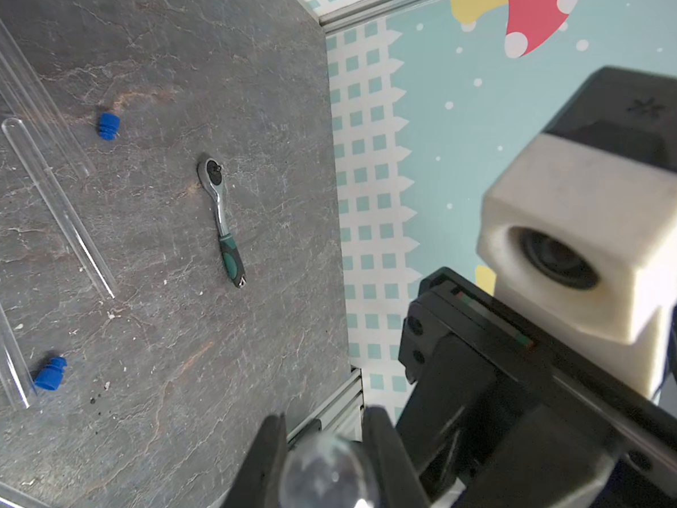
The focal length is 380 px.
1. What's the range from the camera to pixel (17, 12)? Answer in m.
roughly 0.266 m
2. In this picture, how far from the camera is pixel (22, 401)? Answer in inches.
roughly 10.3 in
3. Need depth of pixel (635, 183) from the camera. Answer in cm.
roughly 7.5 cm
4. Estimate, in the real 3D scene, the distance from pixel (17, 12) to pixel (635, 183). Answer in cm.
roughly 39.3 cm
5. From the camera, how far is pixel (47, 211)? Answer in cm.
roughly 28.5 cm
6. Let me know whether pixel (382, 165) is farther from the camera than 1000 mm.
nope
